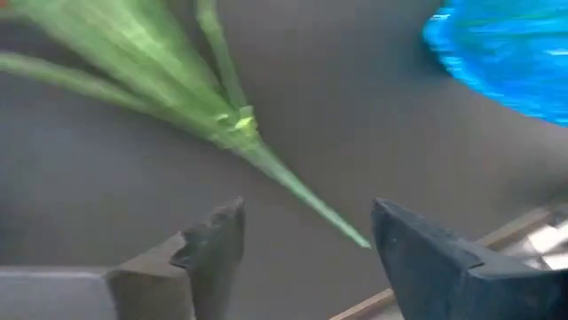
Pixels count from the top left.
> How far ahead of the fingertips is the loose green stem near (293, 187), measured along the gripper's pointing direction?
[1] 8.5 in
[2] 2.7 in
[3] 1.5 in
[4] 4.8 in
2
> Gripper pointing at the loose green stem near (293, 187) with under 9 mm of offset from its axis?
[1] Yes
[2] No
2
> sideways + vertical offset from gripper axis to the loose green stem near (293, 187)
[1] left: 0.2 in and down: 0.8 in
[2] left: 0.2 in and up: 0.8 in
1
